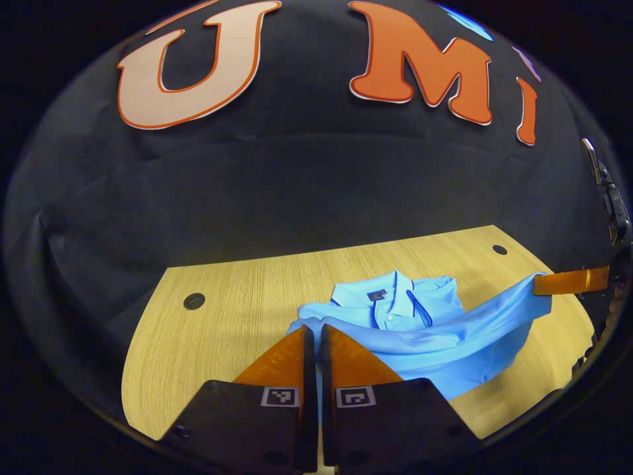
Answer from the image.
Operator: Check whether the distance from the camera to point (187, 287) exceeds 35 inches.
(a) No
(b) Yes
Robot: a
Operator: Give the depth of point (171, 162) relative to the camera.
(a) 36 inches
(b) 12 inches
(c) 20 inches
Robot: b
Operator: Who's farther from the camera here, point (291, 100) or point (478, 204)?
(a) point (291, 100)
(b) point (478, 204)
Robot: b
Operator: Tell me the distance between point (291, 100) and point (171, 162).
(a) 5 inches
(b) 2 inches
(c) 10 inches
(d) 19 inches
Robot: c
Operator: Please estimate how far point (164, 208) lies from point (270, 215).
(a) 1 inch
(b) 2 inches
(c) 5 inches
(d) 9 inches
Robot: d
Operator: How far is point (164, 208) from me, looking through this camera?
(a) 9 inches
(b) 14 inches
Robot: b
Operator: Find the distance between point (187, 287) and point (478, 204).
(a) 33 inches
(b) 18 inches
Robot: a
